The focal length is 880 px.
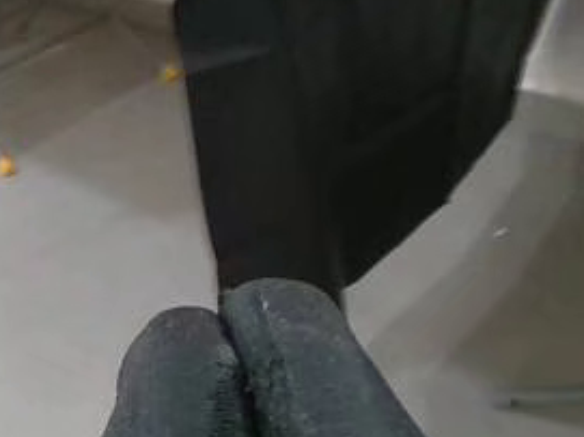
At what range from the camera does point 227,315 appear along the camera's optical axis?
0.290 feet

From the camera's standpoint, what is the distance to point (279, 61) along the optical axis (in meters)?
0.763

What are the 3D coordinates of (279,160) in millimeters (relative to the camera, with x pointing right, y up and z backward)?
(-14, 54, -825)

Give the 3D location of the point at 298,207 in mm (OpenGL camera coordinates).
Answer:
(4, 10, -862)

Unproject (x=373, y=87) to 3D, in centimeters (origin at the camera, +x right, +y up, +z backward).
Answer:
(7.8, 12.9, -88.9)

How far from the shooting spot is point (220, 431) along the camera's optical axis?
6.9 cm

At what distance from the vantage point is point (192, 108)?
77.8 centimetres

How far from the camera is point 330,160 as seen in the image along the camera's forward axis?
0.882m

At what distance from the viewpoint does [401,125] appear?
0.972 meters

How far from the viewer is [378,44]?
86.0 centimetres

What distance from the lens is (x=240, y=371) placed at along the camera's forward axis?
7.6 centimetres

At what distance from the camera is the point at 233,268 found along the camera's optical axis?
88.5 centimetres
